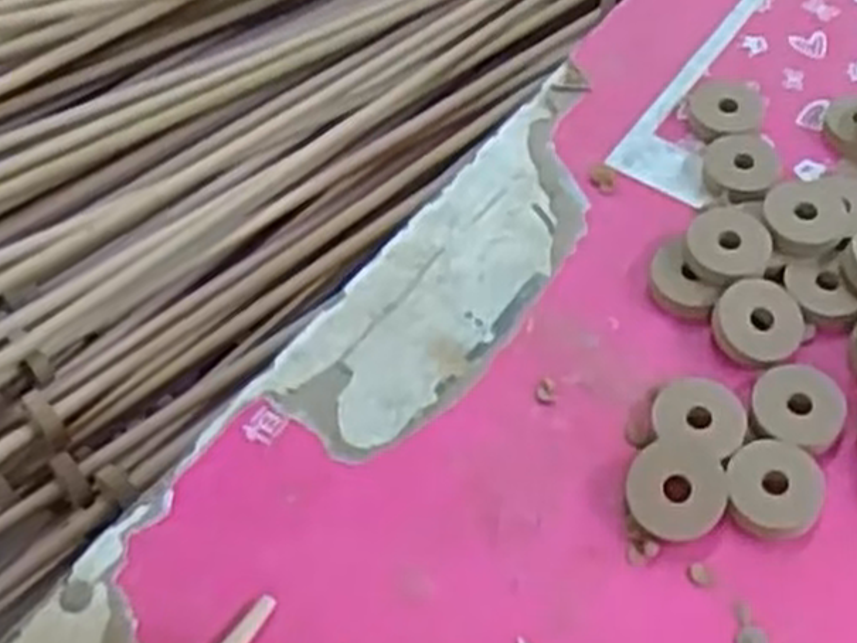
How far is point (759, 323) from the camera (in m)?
0.439
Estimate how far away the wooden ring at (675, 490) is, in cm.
40.1
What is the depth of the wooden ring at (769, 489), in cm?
40.2
